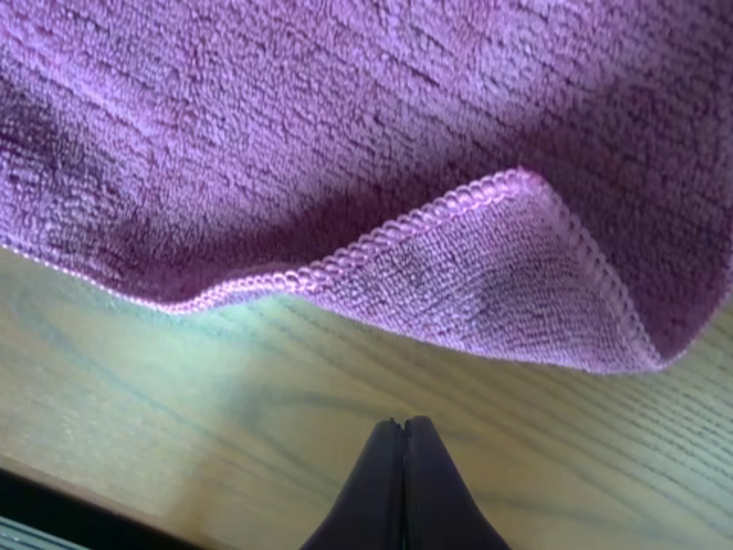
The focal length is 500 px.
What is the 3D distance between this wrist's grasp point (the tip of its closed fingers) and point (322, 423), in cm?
11.7

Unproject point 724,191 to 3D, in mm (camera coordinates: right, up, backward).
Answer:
(84, 20, -110)

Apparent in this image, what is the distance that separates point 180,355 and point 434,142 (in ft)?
0.435

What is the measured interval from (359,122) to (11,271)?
0.482 feet

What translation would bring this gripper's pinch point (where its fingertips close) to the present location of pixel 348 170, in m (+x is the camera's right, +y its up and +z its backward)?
(-0.010, 0.062, -0.034)

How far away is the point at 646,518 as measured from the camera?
0.204m

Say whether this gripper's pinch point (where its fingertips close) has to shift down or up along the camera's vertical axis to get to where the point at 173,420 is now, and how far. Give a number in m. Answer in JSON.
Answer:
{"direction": "down", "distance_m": 0.031}

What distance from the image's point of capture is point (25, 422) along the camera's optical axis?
0.835 ft

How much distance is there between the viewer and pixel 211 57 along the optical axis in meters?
0.119

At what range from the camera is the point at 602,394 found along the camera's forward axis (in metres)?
0.165

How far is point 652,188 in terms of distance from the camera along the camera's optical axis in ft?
0.373

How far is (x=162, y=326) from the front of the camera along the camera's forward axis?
0.188 metres

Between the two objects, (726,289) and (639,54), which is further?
(726,289)

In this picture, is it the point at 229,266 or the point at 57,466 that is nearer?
the point at 229,266

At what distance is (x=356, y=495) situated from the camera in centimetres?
6.4

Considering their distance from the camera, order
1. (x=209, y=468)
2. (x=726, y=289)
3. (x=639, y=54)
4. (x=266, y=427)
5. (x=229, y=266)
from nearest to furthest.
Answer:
(x=639, y=54)
(x=726, y=289)
(x=229, y=266)
(x=266, y=427)
(x=209, y=468)

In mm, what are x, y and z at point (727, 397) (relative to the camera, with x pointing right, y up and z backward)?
(119, -40, -154)

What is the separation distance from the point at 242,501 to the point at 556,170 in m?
0.232

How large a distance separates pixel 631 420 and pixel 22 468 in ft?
1.033

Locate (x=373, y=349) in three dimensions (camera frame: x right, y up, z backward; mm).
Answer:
(3, -26, -173)

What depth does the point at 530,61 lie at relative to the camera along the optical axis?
0.104 m

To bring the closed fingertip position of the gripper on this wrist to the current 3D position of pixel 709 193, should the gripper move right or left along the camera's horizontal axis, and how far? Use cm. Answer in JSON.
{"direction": "right", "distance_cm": 7.5}

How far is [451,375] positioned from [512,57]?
107 mm

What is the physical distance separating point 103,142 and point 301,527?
219 mm

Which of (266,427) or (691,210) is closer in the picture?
(691,210)

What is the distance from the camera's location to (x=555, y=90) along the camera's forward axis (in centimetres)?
10.7

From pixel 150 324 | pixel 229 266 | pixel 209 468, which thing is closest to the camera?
pixel 229 266
